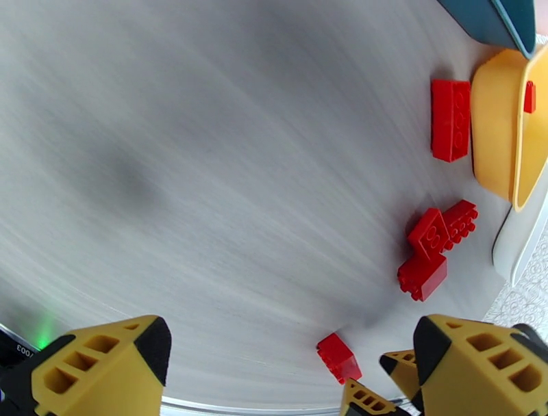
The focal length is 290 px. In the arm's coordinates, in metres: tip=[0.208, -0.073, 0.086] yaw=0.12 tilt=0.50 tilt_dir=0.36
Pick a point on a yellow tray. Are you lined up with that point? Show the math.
Yellow tray: at (509, 136)
Where the gripper would land: (218, 241)
Offset right in the image ≈ 0.229 m
Offset up in the image ≈ 0.066 m
Image right, in the arm's axes = (cos(yaw), sin(yaw)) = (cos(0.12), sin(0.12)) = (0.993, 0.120)
Image up, in the arm's axes = (-sin(yaw), cos(yaw)) = (-0.120, 0.993)
Move = offset right × image right + offset up × image up = 0.229 × (0.993, 0.120) + 0.066 × (-0.120, 0.993) = (0.219, 0.093) m
Target = tip + move = (0.208, -0.073) + (0.219, 0.093) = (0.427, 0.020) m
Length of the move = √(0.219² + 0.093²) = 0.238 m
Lined up (within 0.02 m)? 0.238 ≥ 0.02, so no
